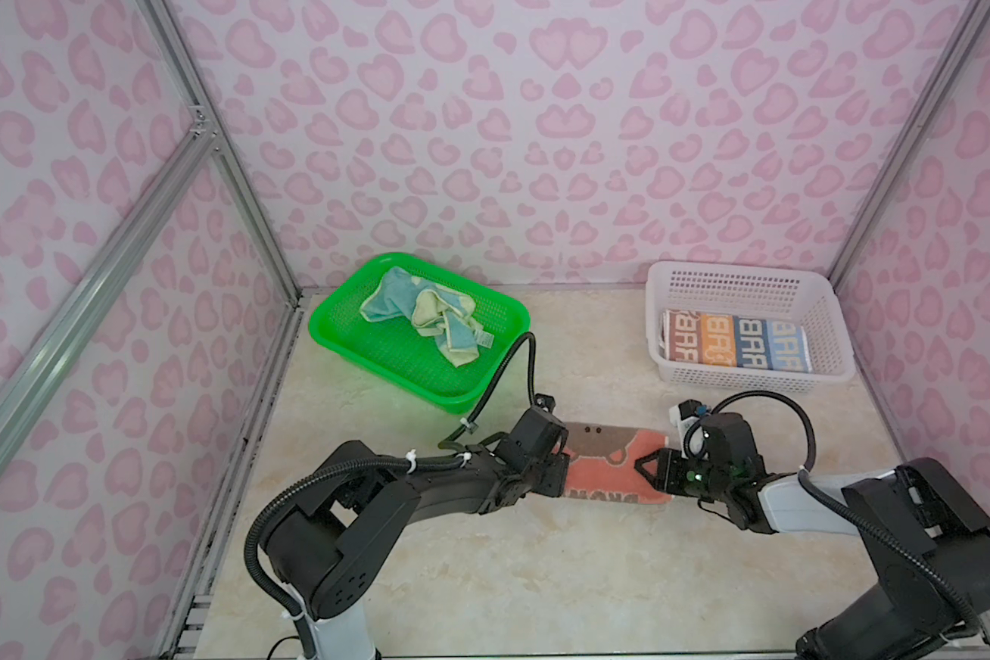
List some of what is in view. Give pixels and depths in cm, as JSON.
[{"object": "green plastic basket", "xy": [432, 327], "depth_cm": 111.8}, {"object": "orange blue patterned towel", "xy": [703, 338], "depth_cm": 109.4}, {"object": "white plastic basket", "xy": [750, 326], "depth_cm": 110.1}]
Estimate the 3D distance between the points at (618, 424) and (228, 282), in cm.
76.3
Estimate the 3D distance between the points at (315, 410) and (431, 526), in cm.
32.5
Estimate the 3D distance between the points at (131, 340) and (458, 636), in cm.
62.4
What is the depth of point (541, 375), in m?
1.090
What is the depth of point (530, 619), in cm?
81.4
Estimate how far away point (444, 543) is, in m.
0.886
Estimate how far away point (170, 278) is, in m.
0.885
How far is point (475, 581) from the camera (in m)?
0.848
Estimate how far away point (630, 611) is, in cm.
82.4
